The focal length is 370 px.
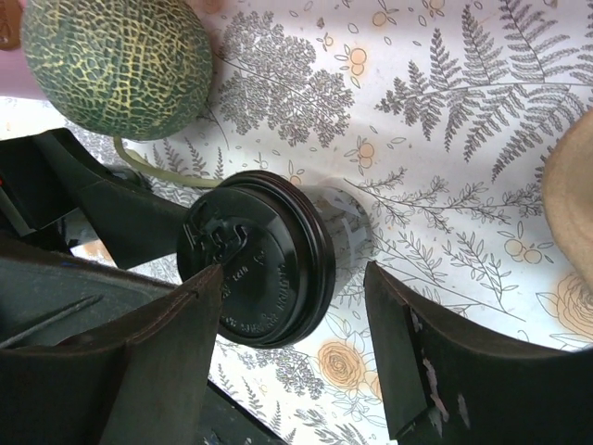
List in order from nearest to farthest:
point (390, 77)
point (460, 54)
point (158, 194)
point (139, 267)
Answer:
point (460, 54) → point (390, 77) → point (158, 194) → point (139, 267)

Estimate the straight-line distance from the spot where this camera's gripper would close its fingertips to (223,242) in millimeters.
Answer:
44

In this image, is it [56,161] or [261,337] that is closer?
[261,337]

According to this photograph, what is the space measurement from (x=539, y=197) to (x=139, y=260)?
9.66 inches

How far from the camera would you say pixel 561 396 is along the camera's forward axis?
4.4cm

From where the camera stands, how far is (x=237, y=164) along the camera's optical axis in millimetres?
304

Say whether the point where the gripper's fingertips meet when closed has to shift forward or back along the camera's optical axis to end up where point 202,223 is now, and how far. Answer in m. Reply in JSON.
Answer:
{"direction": "forward", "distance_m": 0.032}

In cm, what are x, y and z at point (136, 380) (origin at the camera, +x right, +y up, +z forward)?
(-3.1, -3.0, 7.1)

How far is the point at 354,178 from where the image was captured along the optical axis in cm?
25.0

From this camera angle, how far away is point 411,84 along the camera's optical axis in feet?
0.72

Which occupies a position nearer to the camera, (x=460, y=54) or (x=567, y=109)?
(x=567, y=109)

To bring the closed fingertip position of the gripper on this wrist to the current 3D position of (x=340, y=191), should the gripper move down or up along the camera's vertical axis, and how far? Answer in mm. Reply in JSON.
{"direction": "up", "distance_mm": 43}

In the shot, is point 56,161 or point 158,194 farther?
point 158,194

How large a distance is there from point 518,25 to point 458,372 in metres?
0.20

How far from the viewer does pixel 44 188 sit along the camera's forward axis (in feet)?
0.69

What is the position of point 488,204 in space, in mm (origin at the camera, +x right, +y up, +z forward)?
(110, 13, 207)

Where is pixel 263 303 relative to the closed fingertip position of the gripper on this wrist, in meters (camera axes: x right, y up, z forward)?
(-0.014, -0.016, 0.018)

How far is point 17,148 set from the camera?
0.661ft

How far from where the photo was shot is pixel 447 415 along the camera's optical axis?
0.224 ft

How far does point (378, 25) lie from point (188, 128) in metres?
0.18

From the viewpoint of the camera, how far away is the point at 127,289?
0.485 feet

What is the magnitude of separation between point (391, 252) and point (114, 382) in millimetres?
206

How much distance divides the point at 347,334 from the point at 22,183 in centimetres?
23.0

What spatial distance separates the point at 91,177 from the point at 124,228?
37 mm

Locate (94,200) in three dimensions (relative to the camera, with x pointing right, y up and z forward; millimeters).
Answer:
(-128, 16, 229)

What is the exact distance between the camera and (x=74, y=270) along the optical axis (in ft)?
0.47

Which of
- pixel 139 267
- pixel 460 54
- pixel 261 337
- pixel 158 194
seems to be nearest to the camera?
pixel 261 337
